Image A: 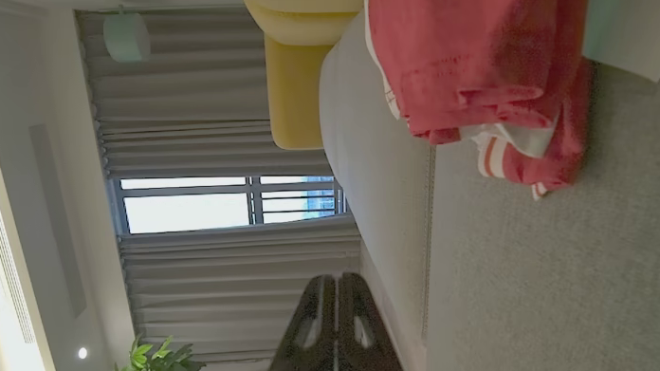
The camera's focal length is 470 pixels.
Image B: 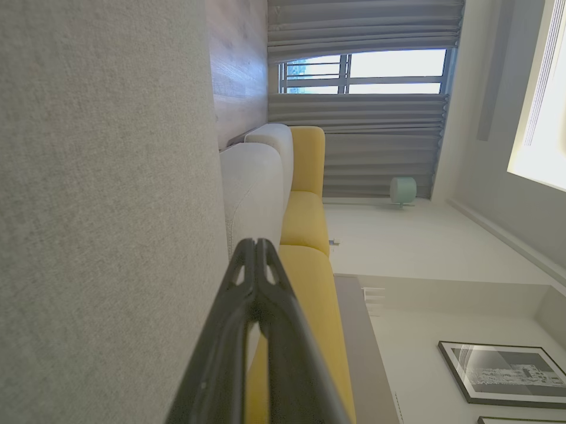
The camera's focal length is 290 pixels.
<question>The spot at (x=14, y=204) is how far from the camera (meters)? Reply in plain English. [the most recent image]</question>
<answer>It's roughly 0.10 meters from the lens.</answer>
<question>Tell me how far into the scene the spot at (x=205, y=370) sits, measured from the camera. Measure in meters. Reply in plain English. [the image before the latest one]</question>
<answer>About 3.89 meters.</answer>
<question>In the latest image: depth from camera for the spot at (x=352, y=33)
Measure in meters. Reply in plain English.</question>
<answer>The spot at (x=352, y=33) sits about 3.26 meters away.</answer>
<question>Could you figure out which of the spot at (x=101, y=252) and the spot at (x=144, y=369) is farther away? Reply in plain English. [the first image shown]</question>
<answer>The spot at (x=101, y=252), by depth.</answer>
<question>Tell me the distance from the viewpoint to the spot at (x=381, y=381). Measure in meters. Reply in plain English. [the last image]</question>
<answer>Maybe 1.25 meters.</answer>
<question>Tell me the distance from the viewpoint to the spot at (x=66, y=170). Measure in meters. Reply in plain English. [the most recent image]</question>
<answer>0.12 meters.</answer>
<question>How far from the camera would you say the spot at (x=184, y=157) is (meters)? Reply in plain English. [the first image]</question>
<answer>It's about 3.76 meters away.</answer>
